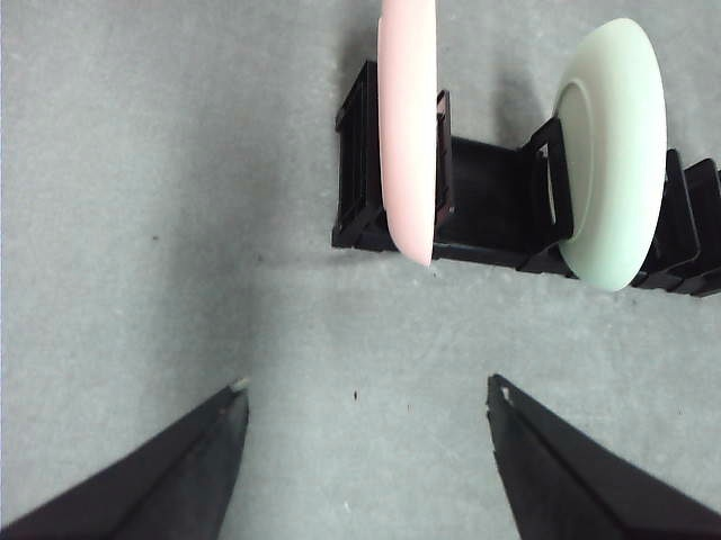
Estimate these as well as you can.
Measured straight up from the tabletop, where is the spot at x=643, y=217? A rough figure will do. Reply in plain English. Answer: Measured up from the tabletop, the spot at x=643, y=217 is at 15 cm.
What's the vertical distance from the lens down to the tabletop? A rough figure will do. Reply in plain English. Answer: The lens's height over the tabletop is 37 cm.
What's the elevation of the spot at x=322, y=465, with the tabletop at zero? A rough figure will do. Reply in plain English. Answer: The spot at x=322, y=465 is 0 cm above the tabletop.
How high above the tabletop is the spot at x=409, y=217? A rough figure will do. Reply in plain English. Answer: The spot at x=409, y=217 is 13 cm above the tabletop.
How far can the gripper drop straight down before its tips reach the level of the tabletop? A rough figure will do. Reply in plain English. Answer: The fingertips are 25 cm off the tabletop.
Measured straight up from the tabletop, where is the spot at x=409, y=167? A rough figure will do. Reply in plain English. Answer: The spot at x=409, y=167 is 15 cm above the tabletop.
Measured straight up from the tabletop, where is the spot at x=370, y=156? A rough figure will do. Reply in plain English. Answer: The spot at x=370, y=156 is 8 cm above the tabletop.
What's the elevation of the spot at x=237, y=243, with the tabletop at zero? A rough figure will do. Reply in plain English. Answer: Relative to the tabletop, the height of the spot at x=237, y=243 is 0 cm.
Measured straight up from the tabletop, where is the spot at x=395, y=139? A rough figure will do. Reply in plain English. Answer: The spot at x=395, y=139 is 15 cm above the tabletop.
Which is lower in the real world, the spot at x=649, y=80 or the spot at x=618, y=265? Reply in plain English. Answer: The one that's lower is the spot at x=618, y=265.
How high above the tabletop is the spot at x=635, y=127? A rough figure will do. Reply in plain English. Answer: Measured up from the tabletop, the spot at x=635, y=127 is at 17 cm.
